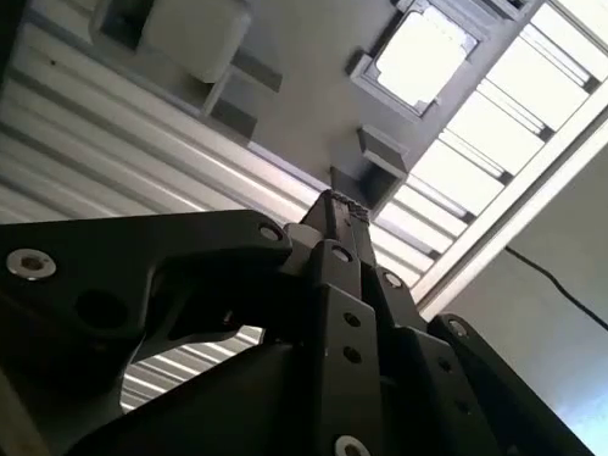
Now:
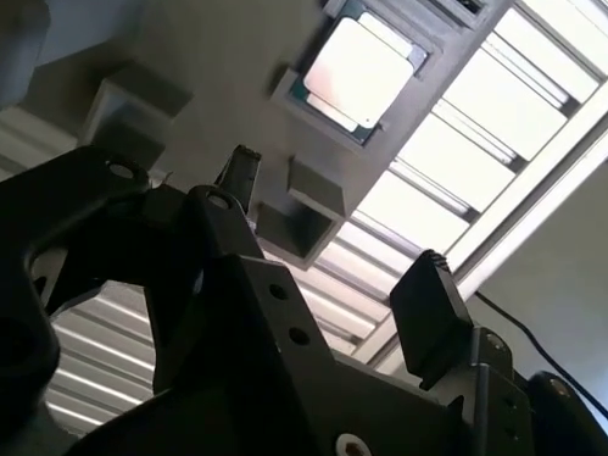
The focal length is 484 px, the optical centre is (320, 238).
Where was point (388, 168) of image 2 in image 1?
[437, 138]
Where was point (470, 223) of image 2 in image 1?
[505, 185]
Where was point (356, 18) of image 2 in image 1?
[421, 13]
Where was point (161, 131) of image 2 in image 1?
[256, 106]
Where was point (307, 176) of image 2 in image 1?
[376, 142]
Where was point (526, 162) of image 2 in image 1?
[553, 132]
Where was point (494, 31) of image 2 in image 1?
[530, 22]
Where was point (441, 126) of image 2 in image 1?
[483, 101]
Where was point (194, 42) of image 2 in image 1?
[287, 32]
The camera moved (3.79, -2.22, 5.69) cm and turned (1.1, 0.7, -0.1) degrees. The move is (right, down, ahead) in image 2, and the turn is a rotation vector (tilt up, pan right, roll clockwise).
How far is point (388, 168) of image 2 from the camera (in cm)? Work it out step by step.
In image 1: (437, 138)
Lens distortion: small
Corrected for the turn = (437, 138) rotated by (-1.1, -0.7, 0.1) degrees = (430, 148)
Parallax in x = 430 - 388 = 42 px
Pixels from centre = 430 - 320 = 110 px
Depth = (focal length * move right - pixels from centre * move ahead) / parallax = (484 * 3.79 - 110 * 5.69) / 42 = (1834.36 - 625.9) / 42 = 1208.46 / 42 = 28.8 cm
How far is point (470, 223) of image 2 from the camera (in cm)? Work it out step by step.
In image 1: (505, 185)
Lens distortion: small
Corrected for the turn = (505, 185) rotated by (-1.1, -0.7, 0.1) degrees = (498, 195)
Parallax in x = 498 - 470 = 28 px
Pixels from centre = 498 - 320 = 178 px
Depth = (focal length * move right - pixels from centre * move ahead) / parallax = (484 * 3.79 - 178 * 5.69) / 28 = (1834.36 - 1012.82) / 28 = 821.54 / 28 = 29.3 cm
